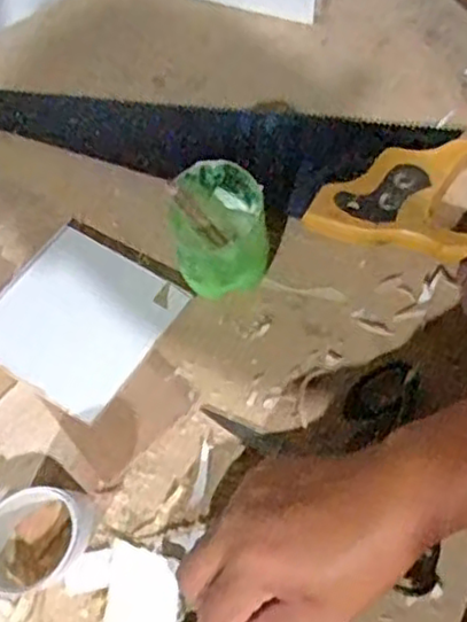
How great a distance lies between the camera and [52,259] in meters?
0.49

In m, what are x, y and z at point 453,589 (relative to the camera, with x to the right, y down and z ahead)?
(0.114, 0.143, 0.398)

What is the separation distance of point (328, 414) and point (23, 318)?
191 mm

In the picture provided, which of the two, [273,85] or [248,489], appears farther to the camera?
[273,85]

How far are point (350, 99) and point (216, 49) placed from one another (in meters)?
0.11

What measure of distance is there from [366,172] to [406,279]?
7.4 centimetres

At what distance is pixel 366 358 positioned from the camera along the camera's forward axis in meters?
0.46

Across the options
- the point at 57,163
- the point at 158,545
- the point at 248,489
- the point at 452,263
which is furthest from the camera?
the point at 57,163

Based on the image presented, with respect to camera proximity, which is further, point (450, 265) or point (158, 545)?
point (450, 265)

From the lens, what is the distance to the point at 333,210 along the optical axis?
48.1 cm

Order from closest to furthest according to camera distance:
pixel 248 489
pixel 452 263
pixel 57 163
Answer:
1. pixel 248 489
2. pixel 452 263
3. pixel 57 163

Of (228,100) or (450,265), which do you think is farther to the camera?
(228,100)

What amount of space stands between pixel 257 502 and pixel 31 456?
0.493ft

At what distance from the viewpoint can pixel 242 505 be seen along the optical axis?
0.36 metres

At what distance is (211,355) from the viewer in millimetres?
471

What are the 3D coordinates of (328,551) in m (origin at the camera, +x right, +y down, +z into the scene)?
(0.043, 0.107, 0.347)

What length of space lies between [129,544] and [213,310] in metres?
0.14

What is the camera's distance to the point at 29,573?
1.386ft

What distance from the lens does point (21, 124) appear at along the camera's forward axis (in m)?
0.55

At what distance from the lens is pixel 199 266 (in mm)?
445

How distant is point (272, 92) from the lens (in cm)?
56.0

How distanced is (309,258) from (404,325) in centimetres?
7.6

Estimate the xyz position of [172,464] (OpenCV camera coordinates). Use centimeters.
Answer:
(-3.4, 8.7, 44.3)
